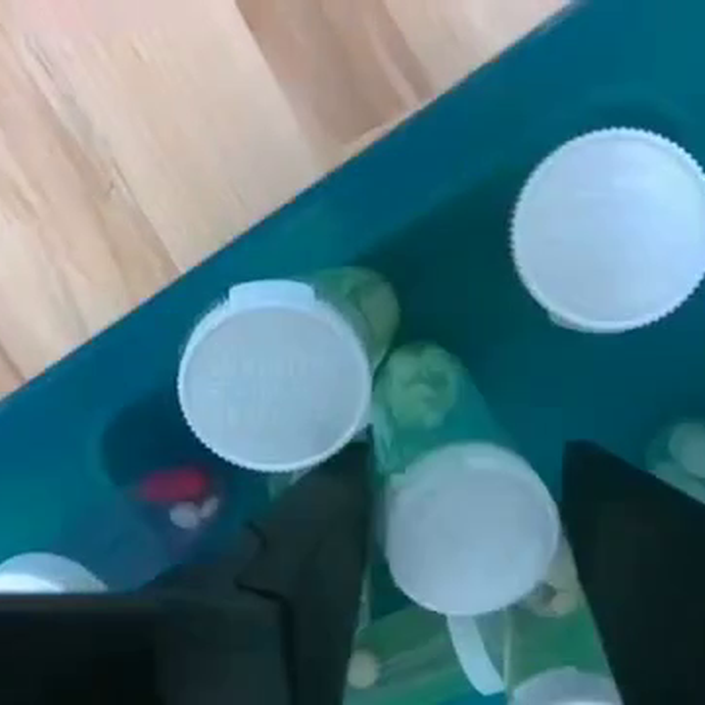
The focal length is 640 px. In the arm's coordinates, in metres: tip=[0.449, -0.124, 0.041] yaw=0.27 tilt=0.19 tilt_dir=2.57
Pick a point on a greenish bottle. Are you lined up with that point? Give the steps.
Greenish bottle: pixel (469, 527)
Spot straight below the gripper: (470, 463)
Gap right in the image: about 0.000 m
Gap up in the image: about -0.003 m
Image right, in the arm's axes = (cos(yaw), sin(yaw)) = (cos(0.27), sin(0.27)) = (0.964, 0.267)
Image up, in the arm's axes = (-sin(yaw), cos(yaw)) = (-0.267, 0.964)
Move = gap right * image right + gap up * image up = 0.000 * (0.964, 0.267) + (-0.003) * (-0.267, 0.964) = (0.001, -0.003) m
Target = tip + move = (0.449, -0.124) + (0.001, -0.003) = (0.450, -0.127) m
Distance to move = sqrt(0.001^2 + (-0.003)^2) = 0.003 m
Lined up (within 0.02 m)? 0.003 < 0.02, so yes
